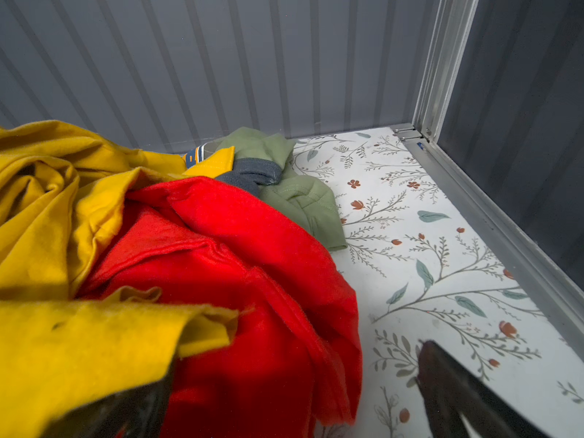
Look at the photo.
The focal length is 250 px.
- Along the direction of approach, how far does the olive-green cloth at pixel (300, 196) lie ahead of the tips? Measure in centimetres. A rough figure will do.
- 19 centimetres
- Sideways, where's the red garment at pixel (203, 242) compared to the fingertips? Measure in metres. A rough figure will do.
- Left by 0.05 metres
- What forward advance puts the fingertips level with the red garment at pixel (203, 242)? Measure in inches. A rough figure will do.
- 2 inches
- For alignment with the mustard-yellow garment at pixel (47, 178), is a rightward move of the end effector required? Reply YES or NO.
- NO
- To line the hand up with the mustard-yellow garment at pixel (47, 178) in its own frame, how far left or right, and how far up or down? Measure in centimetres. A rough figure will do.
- Left by 15 centimetres, then up by 4 centimetres
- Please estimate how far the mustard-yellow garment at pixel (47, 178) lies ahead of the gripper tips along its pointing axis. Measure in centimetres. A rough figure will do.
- 9 centimetres
